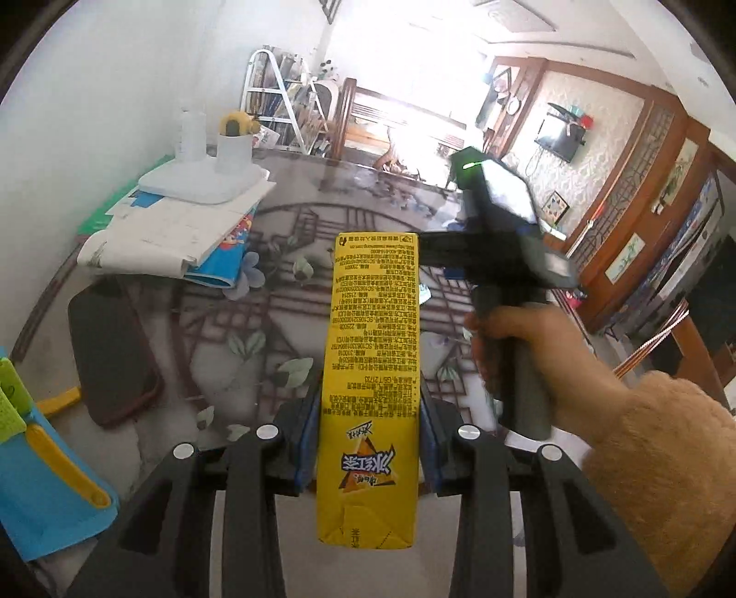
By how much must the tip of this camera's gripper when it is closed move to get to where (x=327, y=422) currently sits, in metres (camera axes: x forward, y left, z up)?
(-0.035, 0.014, -0.005)

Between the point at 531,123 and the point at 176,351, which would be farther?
the point at 531,123

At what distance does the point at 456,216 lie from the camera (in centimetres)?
57.5

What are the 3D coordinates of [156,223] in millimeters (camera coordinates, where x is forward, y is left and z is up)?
(267, 263, 107)

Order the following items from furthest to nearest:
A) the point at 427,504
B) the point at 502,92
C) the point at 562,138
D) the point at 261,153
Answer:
1. the point at 502,92
2. the point at 562,138
3. the point at 261,153
4. the point at 427,504

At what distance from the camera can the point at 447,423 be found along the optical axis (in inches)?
3.31

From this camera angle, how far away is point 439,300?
35.9cm

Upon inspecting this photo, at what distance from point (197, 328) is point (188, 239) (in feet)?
0.35

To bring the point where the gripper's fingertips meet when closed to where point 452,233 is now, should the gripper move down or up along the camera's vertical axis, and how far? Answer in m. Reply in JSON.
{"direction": "up", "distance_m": 0.086}

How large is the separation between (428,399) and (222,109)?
3.225 ft

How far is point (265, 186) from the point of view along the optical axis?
0.38 meters

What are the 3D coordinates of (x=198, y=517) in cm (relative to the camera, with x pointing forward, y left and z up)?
(4.8, 4.3, -5.3)

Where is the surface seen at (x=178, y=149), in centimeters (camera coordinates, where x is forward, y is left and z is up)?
(33.5, 31.4, 26.7)

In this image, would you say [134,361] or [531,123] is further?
[531,123]

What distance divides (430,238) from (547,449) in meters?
0.15

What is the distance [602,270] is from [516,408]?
2.60 metres

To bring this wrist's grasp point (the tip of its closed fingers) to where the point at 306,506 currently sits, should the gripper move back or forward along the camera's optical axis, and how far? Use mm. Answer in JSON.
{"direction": "forward", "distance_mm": 34}

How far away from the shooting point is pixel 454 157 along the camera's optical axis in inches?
7.53

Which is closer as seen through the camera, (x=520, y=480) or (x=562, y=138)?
(x=520, y=480)

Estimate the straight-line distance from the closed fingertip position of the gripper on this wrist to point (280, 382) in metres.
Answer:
0.12

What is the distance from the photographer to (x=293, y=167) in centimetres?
52.8

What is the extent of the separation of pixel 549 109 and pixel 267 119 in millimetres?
3462

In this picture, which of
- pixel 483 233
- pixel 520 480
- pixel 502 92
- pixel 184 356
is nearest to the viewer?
pixel 520 480

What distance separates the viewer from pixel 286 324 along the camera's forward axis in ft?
0.88

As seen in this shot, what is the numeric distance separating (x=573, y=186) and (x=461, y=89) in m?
2.80

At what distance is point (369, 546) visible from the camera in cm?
7.4

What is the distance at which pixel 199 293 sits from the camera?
25.8 centimetres
